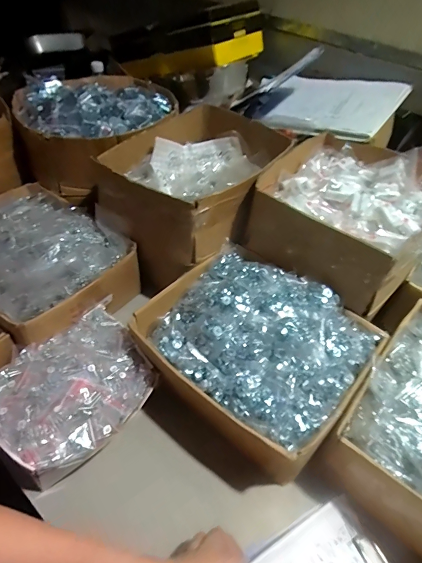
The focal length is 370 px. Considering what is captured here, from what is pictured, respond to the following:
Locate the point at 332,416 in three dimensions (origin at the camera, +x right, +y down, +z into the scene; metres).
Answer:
(0.153, 0.171, 0.463)

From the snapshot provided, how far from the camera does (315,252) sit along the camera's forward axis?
0.608 metres

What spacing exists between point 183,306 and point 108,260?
168 mm

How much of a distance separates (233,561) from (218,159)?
716mm

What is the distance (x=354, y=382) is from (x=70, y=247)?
0.501 meters

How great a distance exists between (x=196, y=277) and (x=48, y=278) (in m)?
0.240

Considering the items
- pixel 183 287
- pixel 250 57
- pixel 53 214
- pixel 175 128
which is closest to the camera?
pixel 183 287

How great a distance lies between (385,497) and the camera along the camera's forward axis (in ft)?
1.534

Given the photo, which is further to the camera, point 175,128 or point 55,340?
point 175,128

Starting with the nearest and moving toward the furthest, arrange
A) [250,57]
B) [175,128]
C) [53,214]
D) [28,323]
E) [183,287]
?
[28,323] < [183,287] < [53,214] < [175,128] < [250,57]

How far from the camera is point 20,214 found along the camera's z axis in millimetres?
699

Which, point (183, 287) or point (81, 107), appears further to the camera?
point (81, 107)

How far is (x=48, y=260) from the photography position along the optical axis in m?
0.613

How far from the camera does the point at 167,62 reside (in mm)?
917

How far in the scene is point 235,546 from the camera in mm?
426

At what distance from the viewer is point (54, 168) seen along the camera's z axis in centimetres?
73.3

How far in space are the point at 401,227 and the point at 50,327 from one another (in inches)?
22.73

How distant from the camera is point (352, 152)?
2.403 ft

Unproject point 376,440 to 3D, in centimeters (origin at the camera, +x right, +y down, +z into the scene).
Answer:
(20.5, 19.7, 45.5)

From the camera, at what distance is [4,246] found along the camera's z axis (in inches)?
25.12

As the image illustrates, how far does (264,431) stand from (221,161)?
0.589 m

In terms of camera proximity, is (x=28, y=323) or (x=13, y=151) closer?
(x=28, y=323)

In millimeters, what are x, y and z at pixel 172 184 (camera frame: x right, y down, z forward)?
(-79, -196, 747)
